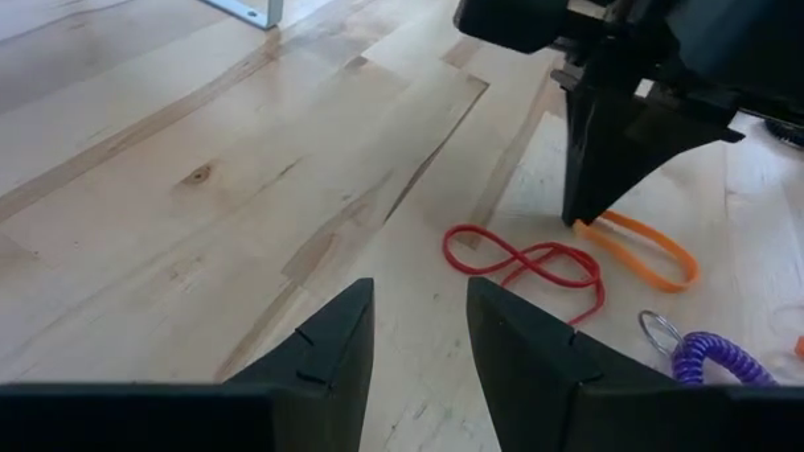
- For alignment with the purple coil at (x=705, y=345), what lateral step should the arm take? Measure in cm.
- right 12.9 cm
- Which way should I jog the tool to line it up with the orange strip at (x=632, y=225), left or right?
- right
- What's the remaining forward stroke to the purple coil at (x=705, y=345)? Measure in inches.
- about 2.3 in
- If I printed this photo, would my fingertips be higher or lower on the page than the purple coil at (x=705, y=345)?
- higher
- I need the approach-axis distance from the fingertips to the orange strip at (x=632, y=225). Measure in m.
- about 0.128 m
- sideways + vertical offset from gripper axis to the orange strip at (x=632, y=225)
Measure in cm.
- right 12.9 cm, then down 3.0 cm
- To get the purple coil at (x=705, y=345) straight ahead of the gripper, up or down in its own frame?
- down
